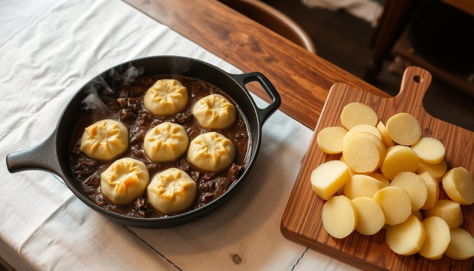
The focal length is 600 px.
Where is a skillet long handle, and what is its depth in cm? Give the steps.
Location: (36, 157)
Opposite edges: (6, 165), (57, 153)
Apparent size = sqrt((57 - 6)**2 + (165 - 153)**2) = 52 px
Physical size ~ 6.7 cm
Distance from the camera = focal length * physical size / apparent size = 600 * 6.7 / 52 = 77.3 cm
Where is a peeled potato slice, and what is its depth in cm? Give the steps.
Location: (435, 238)
Opposite edges: (432, 259), (438, 217)
Apparent size = sqrt((438 - 432)**2 + (259 - 217)**2) = 42 px
Physical size ~ 5.5 cm
Distance from the camera = focal length * physical size / apparent size = 600 * 5.5 / 42 = 78.6 cm
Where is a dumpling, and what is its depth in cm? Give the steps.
Location: (171, 191)
Opposite edges: (148, 198), (196, 185)
Apparent size = sqrt((196 - 148)**2 + (198 - 185)**2) = 50 px
Physical size ~ 6.7 cm
Distance from the camera = focal length * physical size / apparent size = 600 * 6.7 / 50 = 80.4 cm
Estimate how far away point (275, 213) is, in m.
0.847
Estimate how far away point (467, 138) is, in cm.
89.2
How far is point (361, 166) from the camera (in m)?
0.817
